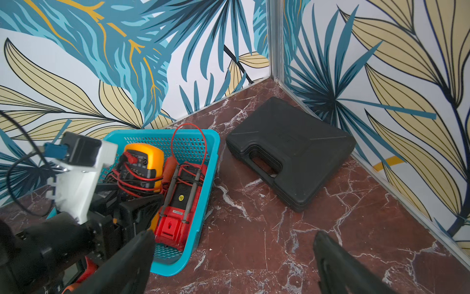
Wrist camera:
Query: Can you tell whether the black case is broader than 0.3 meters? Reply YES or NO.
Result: NO
